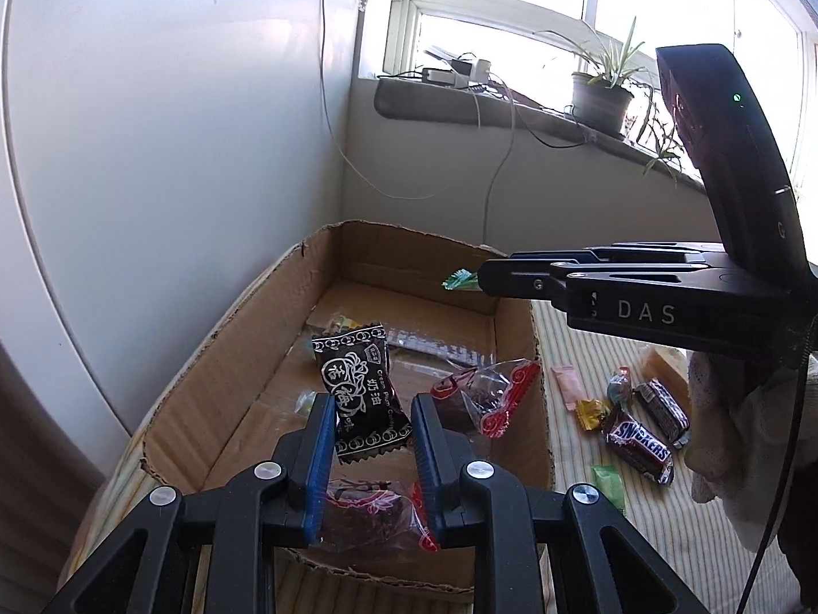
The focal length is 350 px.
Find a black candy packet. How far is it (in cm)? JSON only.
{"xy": [353, 360], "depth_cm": 12.9}
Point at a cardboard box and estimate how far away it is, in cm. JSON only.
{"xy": [219, 419], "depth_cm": 17.6}
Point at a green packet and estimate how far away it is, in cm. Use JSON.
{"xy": [607, 479], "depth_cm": 18.0}
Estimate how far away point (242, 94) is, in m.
0.252
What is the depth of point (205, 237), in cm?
26.2
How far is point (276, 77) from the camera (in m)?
0.296
